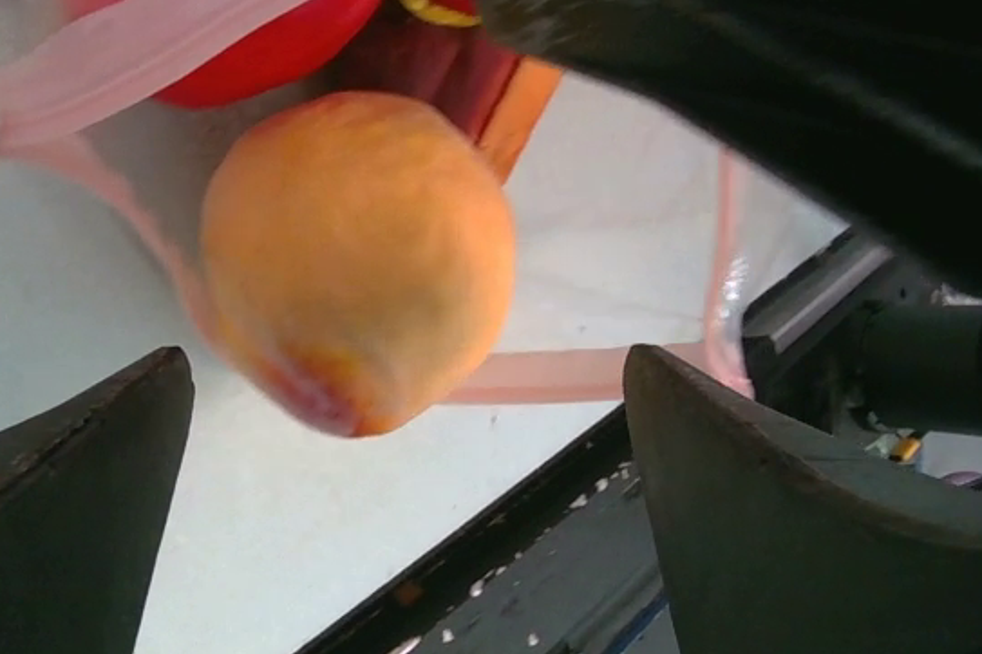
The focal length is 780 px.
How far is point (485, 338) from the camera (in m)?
0.173
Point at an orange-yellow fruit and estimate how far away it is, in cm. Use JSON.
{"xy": [355, 253], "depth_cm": 15.5}
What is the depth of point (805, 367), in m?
0.370
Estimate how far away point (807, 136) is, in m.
0.094
